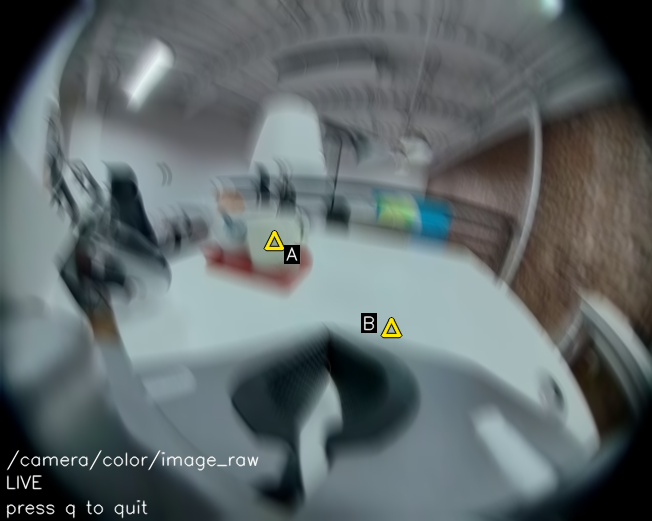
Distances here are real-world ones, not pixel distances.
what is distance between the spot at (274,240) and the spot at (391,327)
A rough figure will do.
Best guess: 20 cm.

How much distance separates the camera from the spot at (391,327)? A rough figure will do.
Roughly 17 cm.

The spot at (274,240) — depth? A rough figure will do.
I'd estimate 22 cm.

